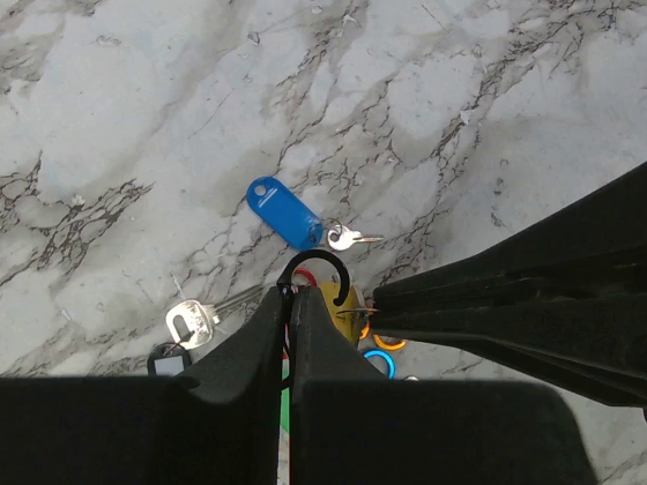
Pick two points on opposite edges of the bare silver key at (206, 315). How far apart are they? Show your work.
True span: about 5.4 cm
Edge pixels: (170, 334), (263, 287)
Span in pixels = sqrt((263 - 170)^2 + (334 - 287)^2) = 104 px
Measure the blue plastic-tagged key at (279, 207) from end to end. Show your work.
True span: about 4.9 cm
Edge pixels: (252, 182), (318, 244)
Span in pixels = sqrt((318 - 252)^2 + (244 - 182)^2) = 91 px
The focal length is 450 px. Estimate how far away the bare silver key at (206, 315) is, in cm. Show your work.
Depth = focal length * true span / span in pixels = 450 * 5.4 / 104 = 23.4 cm
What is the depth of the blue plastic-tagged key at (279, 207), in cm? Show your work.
Depth = focal length * true span / span in pixels = 450 * 4.9 / 91 = 24.2 cm
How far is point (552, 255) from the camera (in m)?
0.102
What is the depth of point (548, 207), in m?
0.278
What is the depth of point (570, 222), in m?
0.101
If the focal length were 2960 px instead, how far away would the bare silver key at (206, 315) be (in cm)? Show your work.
Depth = focal length * true span / span in pixels = 2960 * 5.4 / 104 = 153.7 cm
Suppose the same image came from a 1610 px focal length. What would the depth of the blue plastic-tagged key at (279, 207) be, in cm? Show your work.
Depth = focal length * true span / span in pixels = 1610 * 4.9 / 91 = 86.7 cm
